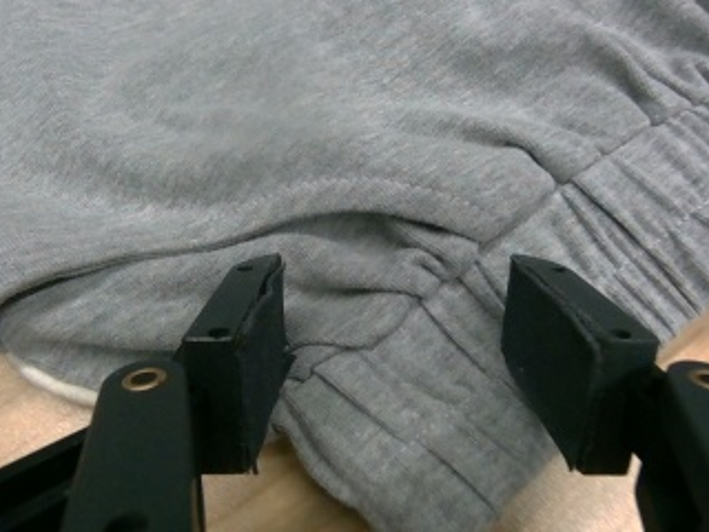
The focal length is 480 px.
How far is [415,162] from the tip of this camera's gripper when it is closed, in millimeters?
35

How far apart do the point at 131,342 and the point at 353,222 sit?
5.4 centimetres

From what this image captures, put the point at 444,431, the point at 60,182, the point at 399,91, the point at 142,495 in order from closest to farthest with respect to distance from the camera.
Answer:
the point at 142,495 < the point at 444,431 < the point at 60,182 < the point at 399,91

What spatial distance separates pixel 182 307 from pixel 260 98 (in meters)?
0.072

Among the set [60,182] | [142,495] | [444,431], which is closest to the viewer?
[142,495]

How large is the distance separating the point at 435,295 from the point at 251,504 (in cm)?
5.6

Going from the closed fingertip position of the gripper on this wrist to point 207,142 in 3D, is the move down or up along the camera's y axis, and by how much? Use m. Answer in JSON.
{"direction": "up", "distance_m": 0.039}

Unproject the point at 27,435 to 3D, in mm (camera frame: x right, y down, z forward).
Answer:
(-64, 33, 93)

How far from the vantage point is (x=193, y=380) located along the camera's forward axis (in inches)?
2.64

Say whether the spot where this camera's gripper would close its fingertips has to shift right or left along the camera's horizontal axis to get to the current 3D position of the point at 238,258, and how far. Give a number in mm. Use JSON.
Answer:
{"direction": "left", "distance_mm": 32}

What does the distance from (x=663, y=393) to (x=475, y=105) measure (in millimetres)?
107

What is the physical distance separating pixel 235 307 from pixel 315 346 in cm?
2.6

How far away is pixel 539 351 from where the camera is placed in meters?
0.084

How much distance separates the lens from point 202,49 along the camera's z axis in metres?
0.150

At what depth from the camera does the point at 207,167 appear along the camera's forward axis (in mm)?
116

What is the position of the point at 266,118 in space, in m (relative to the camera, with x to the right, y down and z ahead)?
(-0.024, -0.041, 0.132)

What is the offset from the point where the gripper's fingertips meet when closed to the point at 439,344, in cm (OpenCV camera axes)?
(0.9, 0.8, -1.7)

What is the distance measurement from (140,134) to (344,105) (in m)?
0.056

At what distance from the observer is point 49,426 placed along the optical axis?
8.7 cm

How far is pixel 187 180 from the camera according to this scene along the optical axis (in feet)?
0.372

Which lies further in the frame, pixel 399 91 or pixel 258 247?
pixel 399 91

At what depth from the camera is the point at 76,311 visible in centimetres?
9.2

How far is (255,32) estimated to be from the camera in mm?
154

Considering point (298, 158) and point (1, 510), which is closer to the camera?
point (1, 510)

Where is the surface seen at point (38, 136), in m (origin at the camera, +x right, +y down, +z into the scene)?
(-0.083, -0.034, 0.124)

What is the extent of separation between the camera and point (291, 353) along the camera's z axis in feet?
0.314

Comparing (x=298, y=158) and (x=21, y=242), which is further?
(x=298, y=158)
